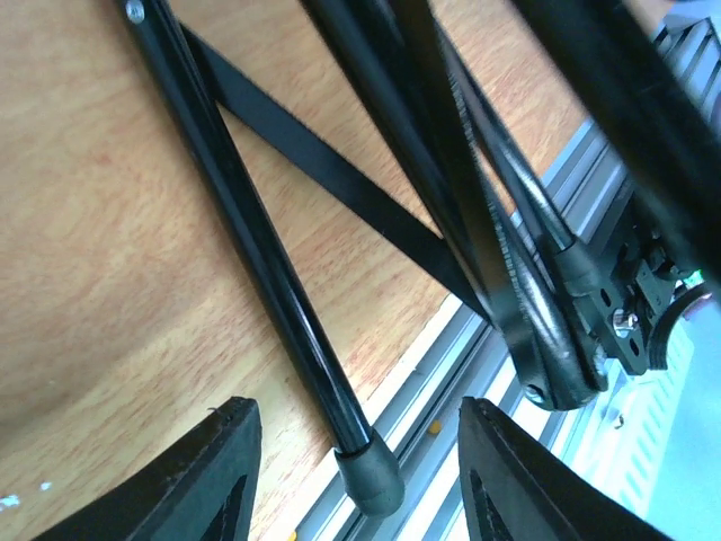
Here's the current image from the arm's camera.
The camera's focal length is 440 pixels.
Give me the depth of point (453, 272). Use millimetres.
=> approximately 131mm
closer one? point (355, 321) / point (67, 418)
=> point (67, 418)
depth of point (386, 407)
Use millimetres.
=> approximately 178mm
